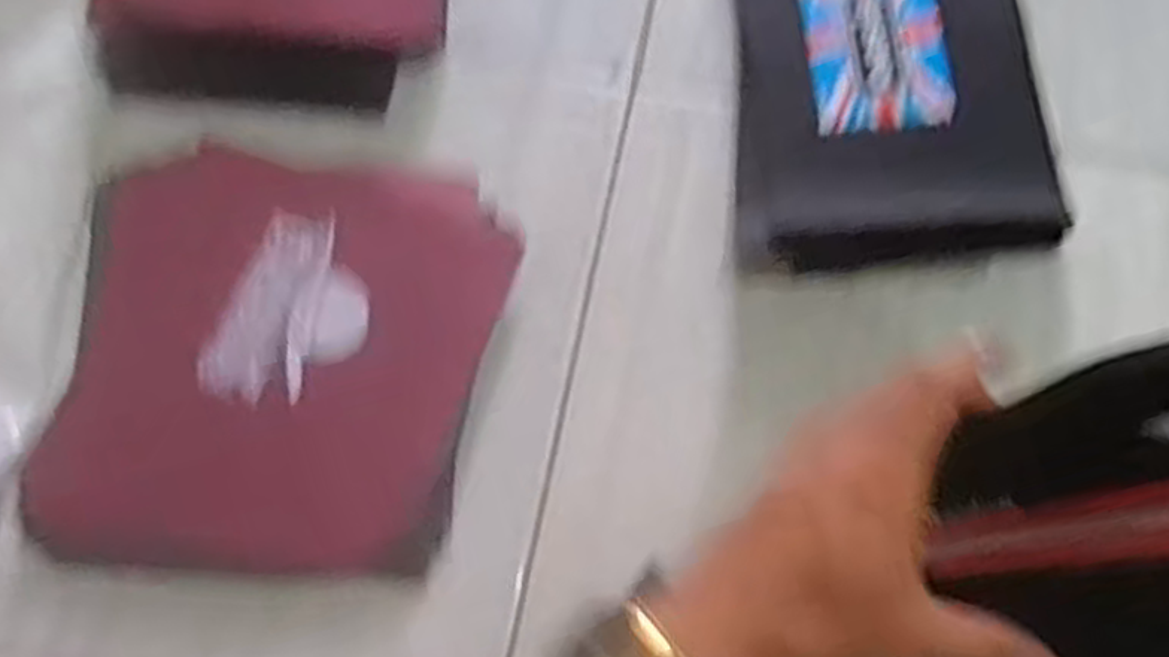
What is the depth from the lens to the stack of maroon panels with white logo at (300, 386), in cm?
60.8
